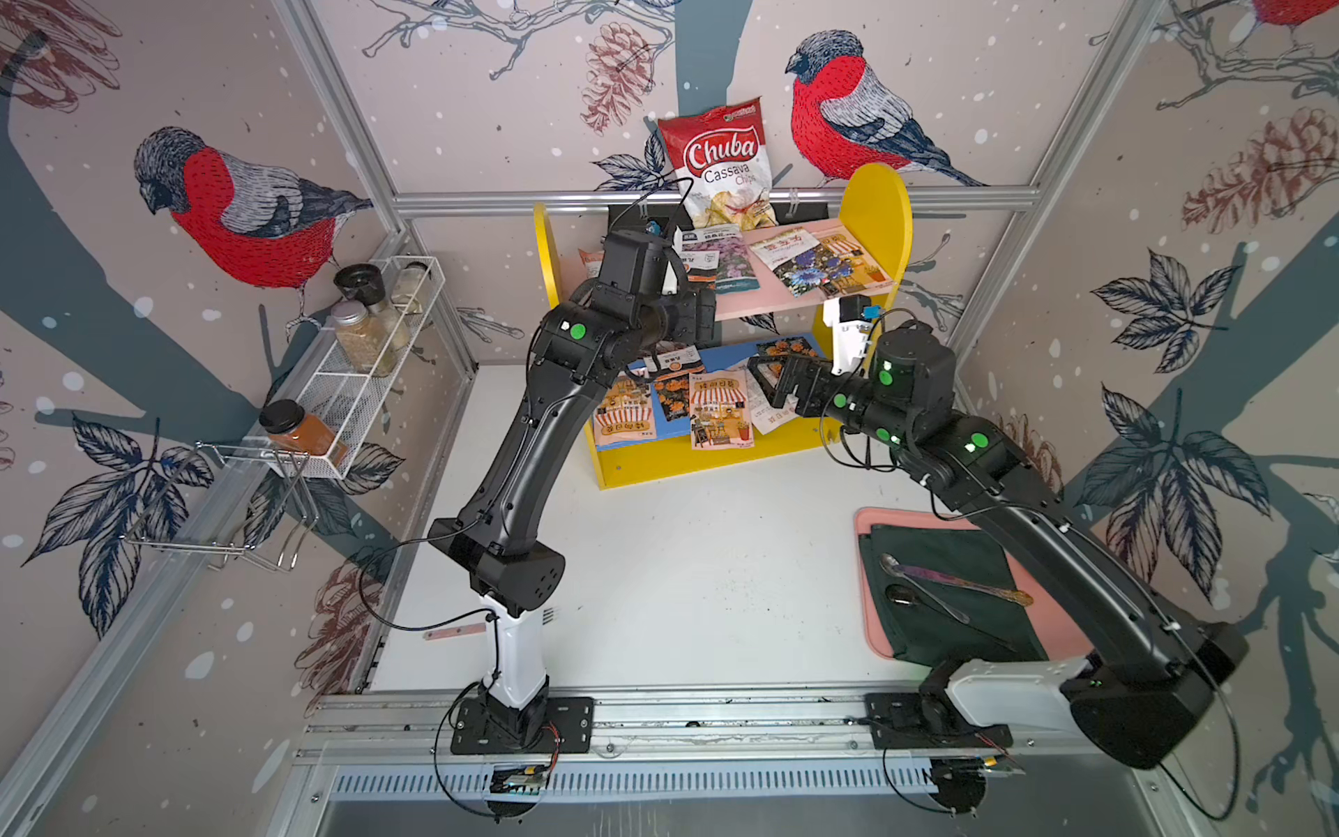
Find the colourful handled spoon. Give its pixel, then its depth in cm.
(890, 563), 89.2 cm
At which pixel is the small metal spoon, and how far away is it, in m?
(960, 619), 0.838 m
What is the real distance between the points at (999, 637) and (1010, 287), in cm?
69.3
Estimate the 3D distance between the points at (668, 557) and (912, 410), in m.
0.558
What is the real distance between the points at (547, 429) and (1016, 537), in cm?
42.9
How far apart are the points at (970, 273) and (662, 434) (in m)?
0.794
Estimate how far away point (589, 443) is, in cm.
89.8
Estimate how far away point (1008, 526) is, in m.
0.448
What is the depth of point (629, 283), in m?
0.499
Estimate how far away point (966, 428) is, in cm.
48.9
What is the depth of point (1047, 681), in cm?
50.7
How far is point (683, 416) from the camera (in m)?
0.945
